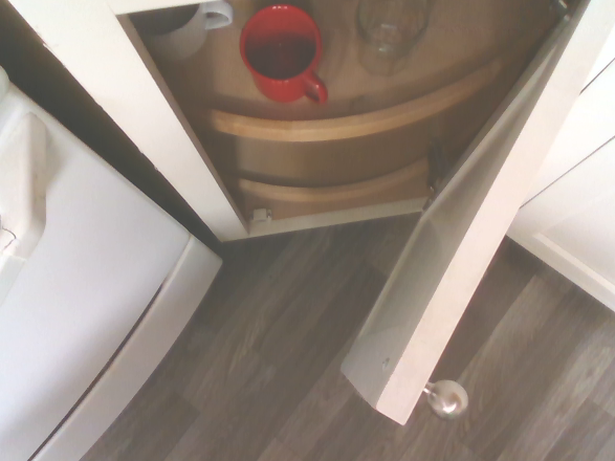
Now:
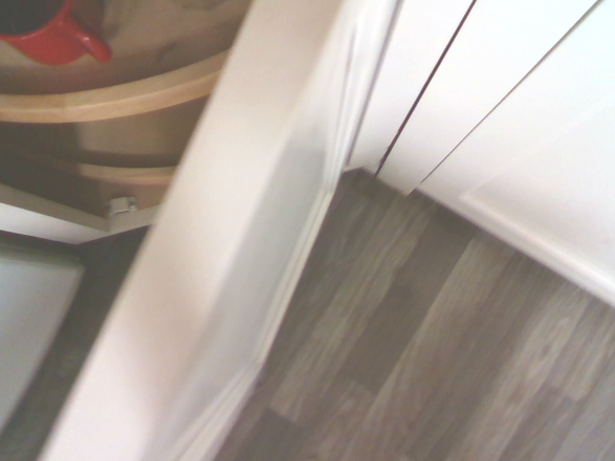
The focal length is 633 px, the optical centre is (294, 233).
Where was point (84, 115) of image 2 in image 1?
[298, 137]
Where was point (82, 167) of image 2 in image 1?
[241, 181]
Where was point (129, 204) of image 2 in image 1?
[267, 215]
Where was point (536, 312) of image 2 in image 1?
[584, 340]
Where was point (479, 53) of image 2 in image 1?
[579, 120]
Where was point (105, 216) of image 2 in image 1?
[248, 222]
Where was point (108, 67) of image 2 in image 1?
[316, 107]
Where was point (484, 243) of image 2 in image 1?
[544, 279]
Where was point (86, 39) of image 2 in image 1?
[317, 86]
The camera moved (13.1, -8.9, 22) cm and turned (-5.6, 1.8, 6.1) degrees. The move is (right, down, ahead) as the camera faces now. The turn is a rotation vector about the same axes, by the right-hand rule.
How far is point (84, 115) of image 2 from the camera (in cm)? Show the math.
Same point in image 1: (298, 137)
Lens distortion: small
Corrected for the turn = (298, 137) rotated by (5.6, -1.8, -6.1) degrees = (264, 74)
Parallax in x = 264 - 84 = 180 px
Pixels from centre = 264 - 294 = -30 px
Depth = (focal length * move right - pixels from centre * move ahead) / parallax = (633 * 13.1 - (-30) * 22) / 180 = (8292.3 - (-660)) / 180 = 8952.3 / 180 = 49.7 cm
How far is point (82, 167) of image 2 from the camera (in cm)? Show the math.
Same point in image 1: (241, 181)
Lens distortion: small
Corrected for the turn = (241, 181) rotated by (5.6, -1.8, -6.1) degrees = (212, 125)
Parallax in x = 212 - 82 = 130 px
Pixels from centre = 212 - 294 = -82 px
Depth = (focal length * move right - pixels from centre * move ahead) / parallax = (633 * 13.1 - (-82) * 22) / 130 = (8292.3 - (-1804)) / 130 = 10096.3 / 130 = 77.7 cm
